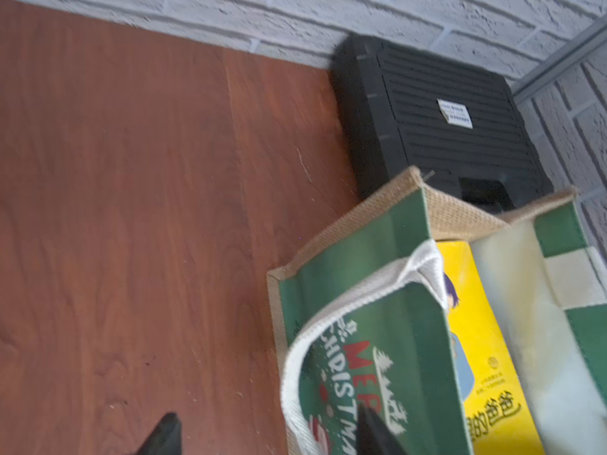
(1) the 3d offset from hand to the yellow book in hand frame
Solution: 19.6 cm right, 19.5 cm down and 10.8 cm forward
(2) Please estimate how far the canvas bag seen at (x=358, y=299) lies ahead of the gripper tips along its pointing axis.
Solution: ~11.3 cm
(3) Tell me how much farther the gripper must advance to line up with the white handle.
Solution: ~10.5 cm
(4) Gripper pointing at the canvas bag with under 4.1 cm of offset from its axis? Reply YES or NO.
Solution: NO
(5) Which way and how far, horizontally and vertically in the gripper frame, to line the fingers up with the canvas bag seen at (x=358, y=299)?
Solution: 5.5 cm right and 5.1 cm down
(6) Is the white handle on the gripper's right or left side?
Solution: right
